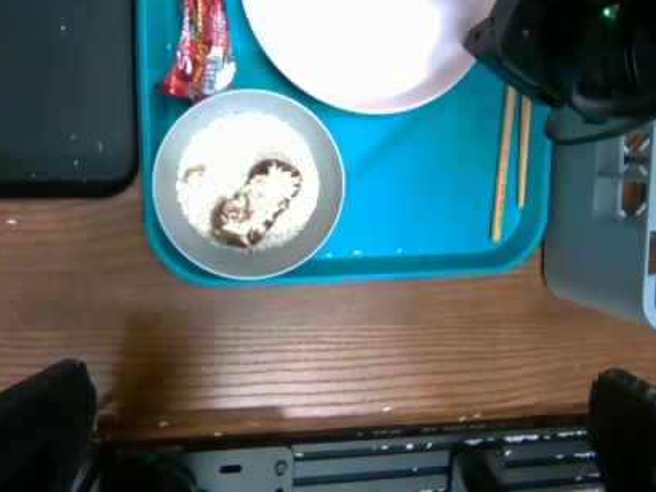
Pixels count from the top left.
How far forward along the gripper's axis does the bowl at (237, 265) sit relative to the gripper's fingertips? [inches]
about 8.6 in
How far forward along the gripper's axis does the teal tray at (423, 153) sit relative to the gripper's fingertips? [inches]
about 12.0 in
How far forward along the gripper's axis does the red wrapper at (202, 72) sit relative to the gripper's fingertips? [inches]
about 9.8 in
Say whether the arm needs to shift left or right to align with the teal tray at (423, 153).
right
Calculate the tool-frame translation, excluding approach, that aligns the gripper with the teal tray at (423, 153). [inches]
right: 2.4 in and down: 2.6 in
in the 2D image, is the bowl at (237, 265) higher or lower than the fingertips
higher
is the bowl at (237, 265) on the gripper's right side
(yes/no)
no
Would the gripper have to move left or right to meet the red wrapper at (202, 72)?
left
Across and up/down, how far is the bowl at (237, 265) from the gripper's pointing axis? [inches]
left: 2.7 in and down: 4.5 in
